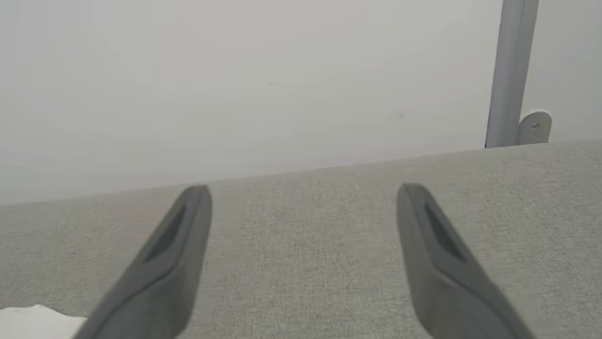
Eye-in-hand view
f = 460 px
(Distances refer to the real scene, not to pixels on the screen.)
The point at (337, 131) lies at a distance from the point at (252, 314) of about 312 millimetres.
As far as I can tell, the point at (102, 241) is 348 millimetres from the camera.
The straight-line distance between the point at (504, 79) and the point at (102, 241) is 483 millimetres.
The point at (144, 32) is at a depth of 466 millimetres.
